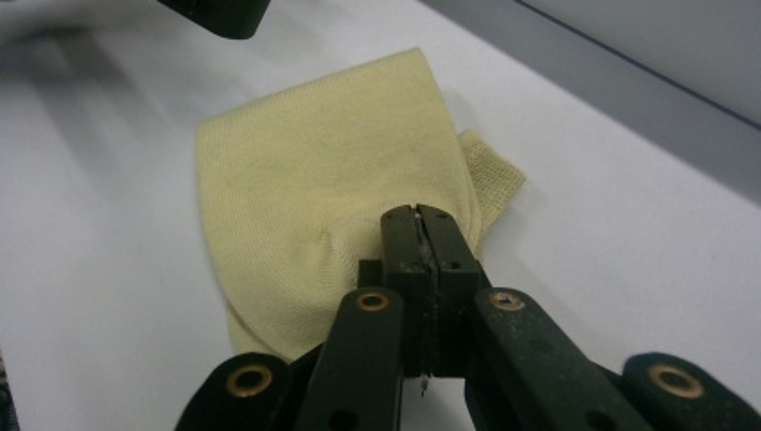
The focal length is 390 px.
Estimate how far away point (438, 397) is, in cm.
9.8
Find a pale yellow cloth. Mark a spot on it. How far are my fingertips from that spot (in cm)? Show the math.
Where the fingertips would meet: pixel (410, 245), depth ≈ 11.2 cm
Pale yellow cloth: pixel (340, 149), depth ≈ 12.5 cm
Forward = object depth - fingertip depth = 12.5 - 11.2 = 1.3 cm
Right of the fingertips ≈ -2.1 cm
Down from the fingertips ≈ -3.0 cm
Total distance = √(forward² + right² + down²) = √(1.3² + (-2.1)² + (-3.0)²) = 3.9 cm
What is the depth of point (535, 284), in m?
0.115
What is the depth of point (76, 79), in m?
0.175
